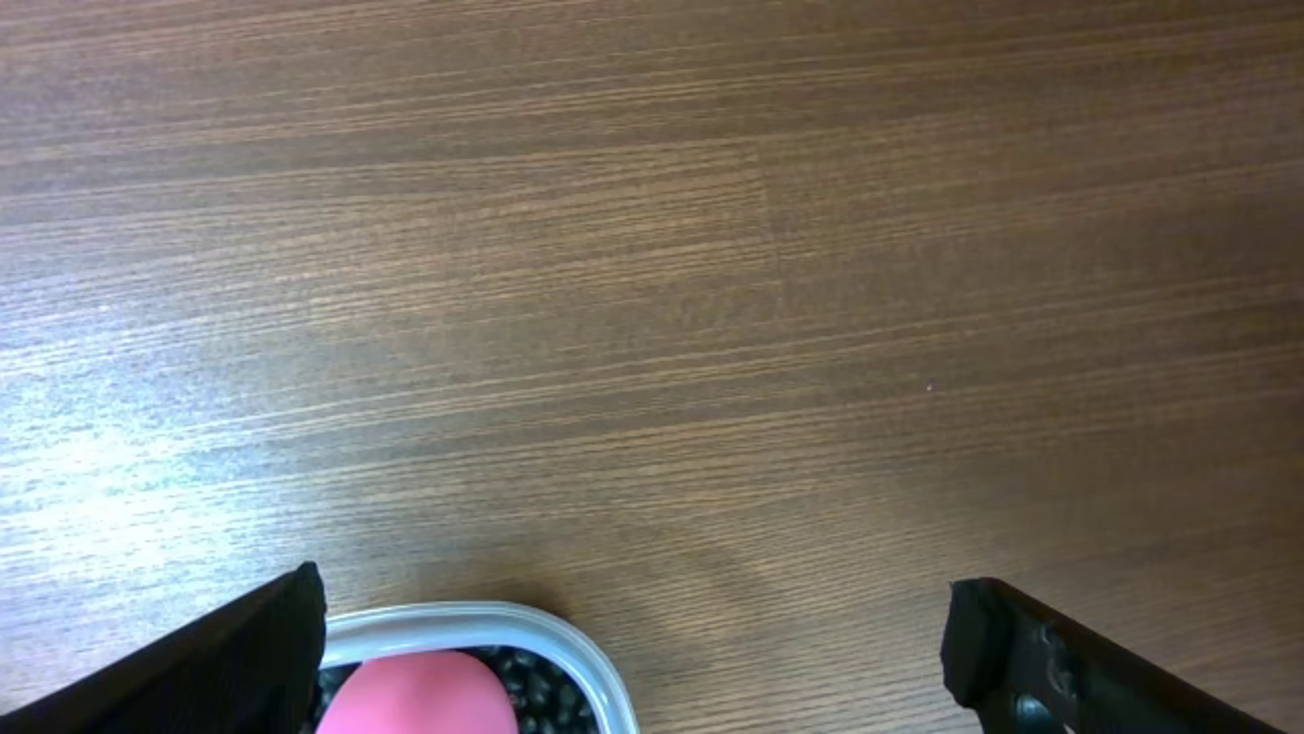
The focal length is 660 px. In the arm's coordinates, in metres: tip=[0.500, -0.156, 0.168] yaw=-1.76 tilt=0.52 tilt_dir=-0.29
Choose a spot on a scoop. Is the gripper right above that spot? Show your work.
Scoop: pixel (416, 700)
Where the gripper would land: (621, 488)
Gap right in the image: about -0.062 m
Gap up in the image: about -0.058 m
Image right, in the arm's axes = (cos(yaw), sin(yaw)) = (cos(-1.76), sin(-1.76)) = (-0.188, -0.982)
Image up, in the arm's axes = (-sin(yaw), cos(yaw)) = (0.982, -0.188)
Move = gap right * image right + gap up * image up = -0.062 * (-0.188, -0.982) + (-0.058) * (0.982, -0.188) = (-0.045, 0.072) m
New position = tip + move = (0.500, -0.156) + (-0.045, 0.072) = (0.455, -0.084) m
Distance to move = sqrt((-0.045)^2 + 0.072^2) = 0.085 m
Lined up (within 0.02 m)? 0.085 >= 0.02, so no
